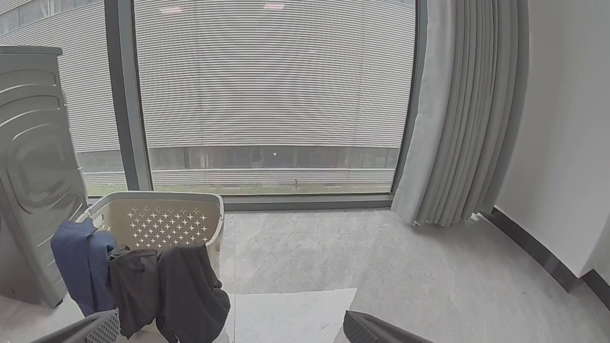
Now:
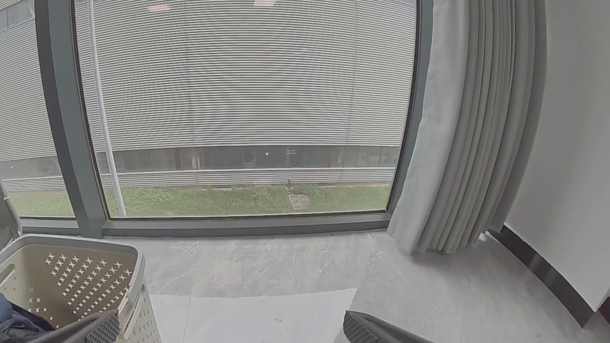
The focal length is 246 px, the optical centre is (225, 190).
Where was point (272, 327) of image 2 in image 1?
[304, 273]
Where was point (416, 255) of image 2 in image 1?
[415, 226]
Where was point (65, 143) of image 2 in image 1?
[127, 127]
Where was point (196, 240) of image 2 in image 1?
[232, 214]
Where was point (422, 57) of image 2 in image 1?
[419, 64]
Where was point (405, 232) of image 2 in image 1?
[405, 207]
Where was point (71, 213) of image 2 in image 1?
[117, 192]
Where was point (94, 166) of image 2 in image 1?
[145, 150]
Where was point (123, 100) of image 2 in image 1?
[175, 94]
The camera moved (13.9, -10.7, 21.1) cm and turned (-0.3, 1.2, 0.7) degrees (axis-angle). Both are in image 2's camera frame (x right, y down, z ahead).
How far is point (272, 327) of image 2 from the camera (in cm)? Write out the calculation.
Same point in image 1: (304, 273)
Lens distortion: too large to triangulate
Estimated depth ≈ 67.1 cm
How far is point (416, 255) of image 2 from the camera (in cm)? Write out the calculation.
Same point in image 1: (415, 226)
Lens distortion: too large to triangulate
Estimated depth ≈ 89.1 cm
